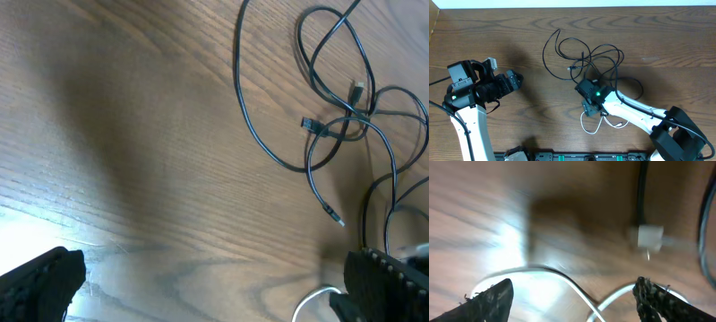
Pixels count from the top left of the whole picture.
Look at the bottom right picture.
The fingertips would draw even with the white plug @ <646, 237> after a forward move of 3.2cm.
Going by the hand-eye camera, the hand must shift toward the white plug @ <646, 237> up.
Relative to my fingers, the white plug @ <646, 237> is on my right.
